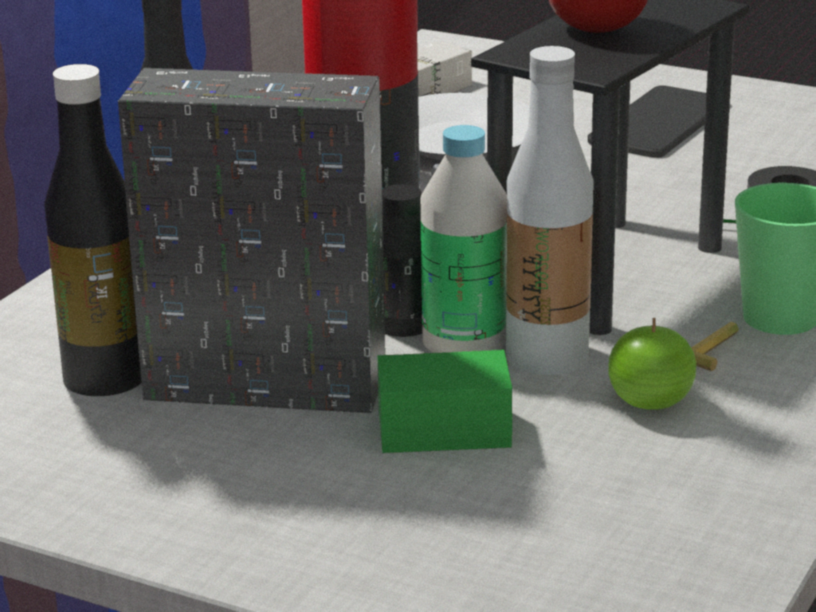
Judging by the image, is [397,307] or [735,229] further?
[735,229]

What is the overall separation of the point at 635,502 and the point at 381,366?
197 mm

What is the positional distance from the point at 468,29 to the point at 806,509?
2.97m

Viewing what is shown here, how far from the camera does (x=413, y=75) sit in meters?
1.54

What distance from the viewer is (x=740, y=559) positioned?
47.81 inches

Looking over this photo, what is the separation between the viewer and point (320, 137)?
129.7cm

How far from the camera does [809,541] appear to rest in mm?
1231

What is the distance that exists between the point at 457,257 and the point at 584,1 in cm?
21.1

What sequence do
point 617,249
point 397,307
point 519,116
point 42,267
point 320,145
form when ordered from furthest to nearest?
point 42,267, point 519,116, point 617,249, point 397,307, point 320,145

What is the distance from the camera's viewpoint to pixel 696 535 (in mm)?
1239

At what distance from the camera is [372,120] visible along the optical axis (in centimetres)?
132.3

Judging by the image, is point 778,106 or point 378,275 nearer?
point 378,275

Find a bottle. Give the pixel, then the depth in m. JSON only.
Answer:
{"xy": [549, 228], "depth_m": 1.380}

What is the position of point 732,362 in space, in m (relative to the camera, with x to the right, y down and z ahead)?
(0.234, 0.041, 1.443)

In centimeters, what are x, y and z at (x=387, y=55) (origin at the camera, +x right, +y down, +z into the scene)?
(-1.5, -18.9, 150.6)

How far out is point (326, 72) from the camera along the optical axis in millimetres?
1515

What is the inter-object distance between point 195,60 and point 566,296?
0.86 metres

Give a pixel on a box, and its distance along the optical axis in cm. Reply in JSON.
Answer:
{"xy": [256, 237], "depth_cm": 133.6}

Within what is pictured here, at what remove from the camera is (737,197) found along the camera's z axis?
4.844 feet
